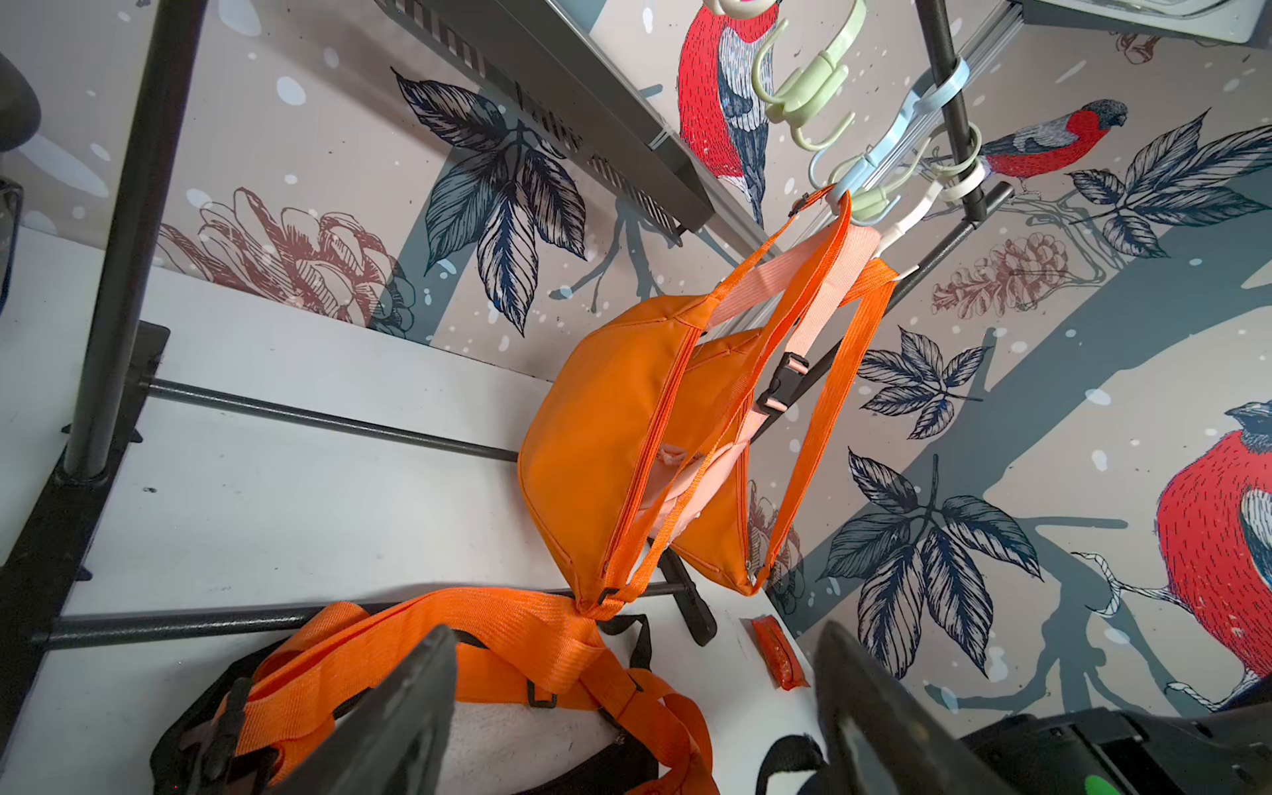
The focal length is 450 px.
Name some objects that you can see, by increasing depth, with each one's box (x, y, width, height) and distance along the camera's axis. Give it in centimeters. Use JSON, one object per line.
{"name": "green plastic hook", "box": [751, 0, 117, 152], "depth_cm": 30.3}
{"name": "light blue plastic hook", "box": [827, 58, 143, 149], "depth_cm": 36.3}
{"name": "black metal rack", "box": [375, 0, 392, 250], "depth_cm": 36.9}
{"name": "orange bag", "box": [236, 588, 482, 207], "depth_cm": 37.0}
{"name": "orange bag", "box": [518, 196, 378, 424], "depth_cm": 44.5}
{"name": "small orange packet", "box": [751, 615, 58, 75], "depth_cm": 63.9}

